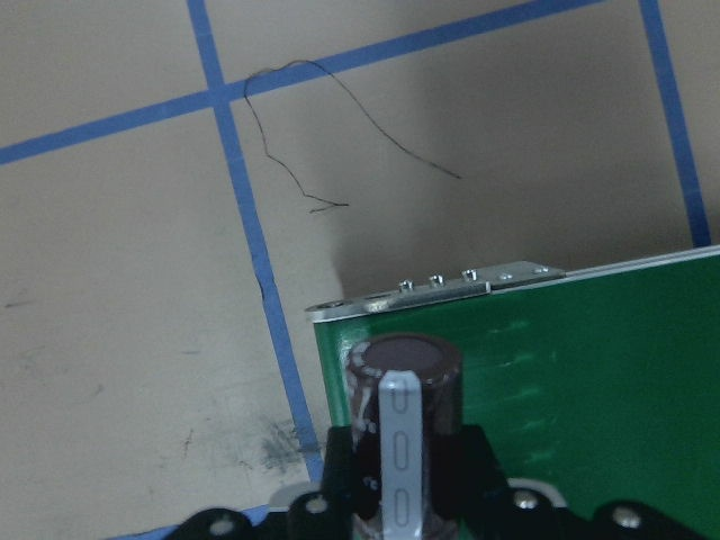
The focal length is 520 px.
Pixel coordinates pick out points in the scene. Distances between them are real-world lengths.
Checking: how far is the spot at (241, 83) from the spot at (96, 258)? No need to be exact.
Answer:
13 cm
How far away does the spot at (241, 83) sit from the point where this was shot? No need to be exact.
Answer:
29 cm
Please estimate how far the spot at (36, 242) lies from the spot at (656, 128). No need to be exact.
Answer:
36 cm
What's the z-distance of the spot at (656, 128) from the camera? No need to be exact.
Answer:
29 cm
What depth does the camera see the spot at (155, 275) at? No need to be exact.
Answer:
30 cm
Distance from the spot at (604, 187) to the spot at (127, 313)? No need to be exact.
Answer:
28 cm
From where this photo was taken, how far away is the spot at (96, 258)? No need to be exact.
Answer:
30 cm
